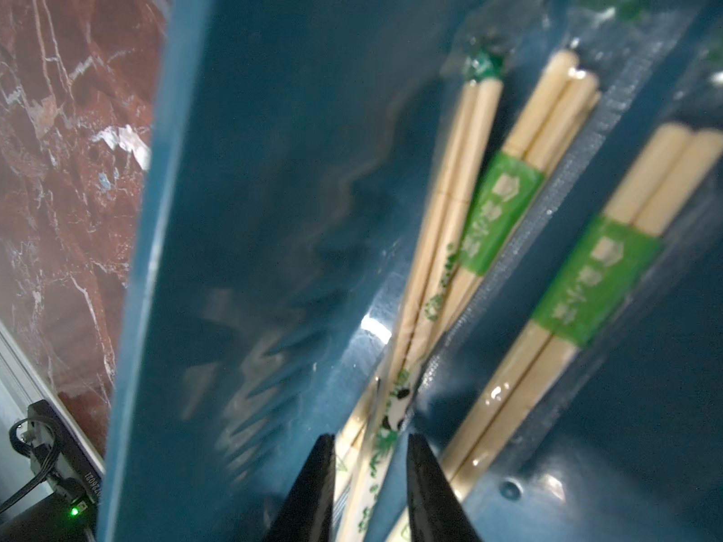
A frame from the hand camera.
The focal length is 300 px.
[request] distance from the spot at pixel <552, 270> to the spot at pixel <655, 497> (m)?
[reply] 0.060 m.
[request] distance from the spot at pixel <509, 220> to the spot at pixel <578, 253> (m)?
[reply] 0.017 m.
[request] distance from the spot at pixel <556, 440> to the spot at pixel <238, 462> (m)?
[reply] 0.103 m.
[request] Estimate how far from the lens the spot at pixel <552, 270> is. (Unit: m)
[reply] 0.076 m.
